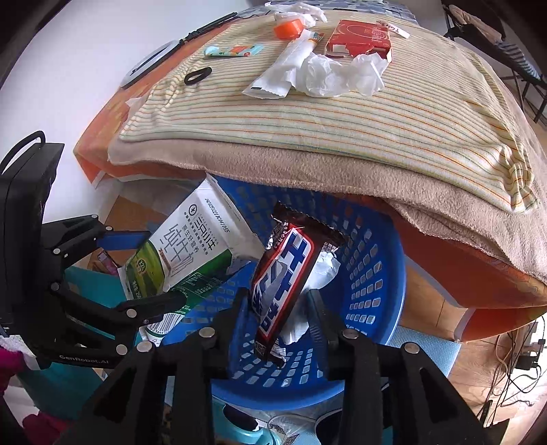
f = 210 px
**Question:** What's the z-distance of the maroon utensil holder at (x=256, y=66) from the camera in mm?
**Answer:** No maroon utensil holder in this image

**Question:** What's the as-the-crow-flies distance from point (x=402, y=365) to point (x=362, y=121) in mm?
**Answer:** 159

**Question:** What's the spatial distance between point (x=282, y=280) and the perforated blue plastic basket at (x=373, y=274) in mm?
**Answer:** 141

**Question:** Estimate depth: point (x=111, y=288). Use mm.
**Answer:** 324

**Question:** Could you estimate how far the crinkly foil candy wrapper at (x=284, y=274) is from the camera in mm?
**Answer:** 110

